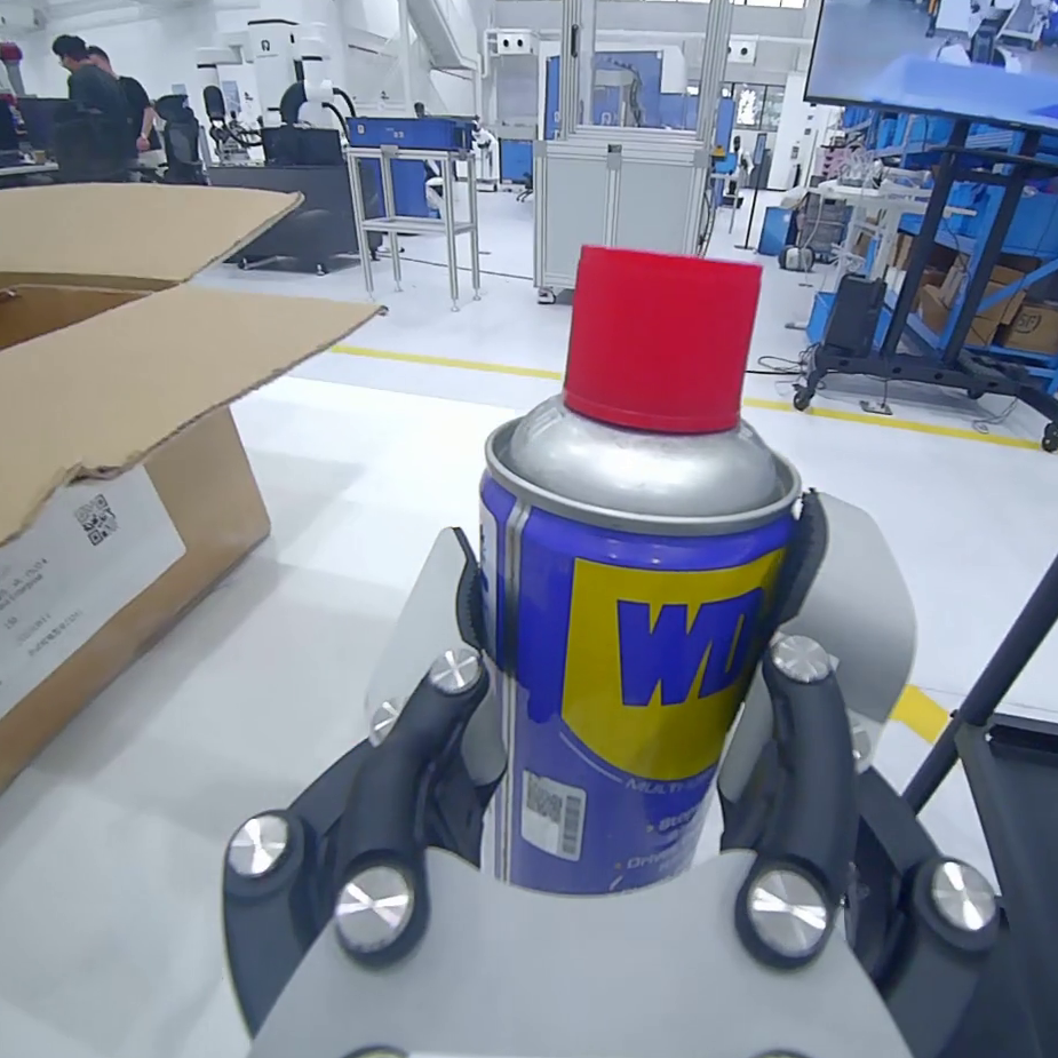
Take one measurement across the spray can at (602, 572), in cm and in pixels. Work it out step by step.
Actual span ≈ 5.3 cm
Edges: (482, 559), (772, 592)
Span in pixels = √((772 - 482)² + (592 - 559)²) = 292 px
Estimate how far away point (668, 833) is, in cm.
11.6
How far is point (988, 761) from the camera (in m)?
0.48
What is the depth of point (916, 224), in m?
2.45
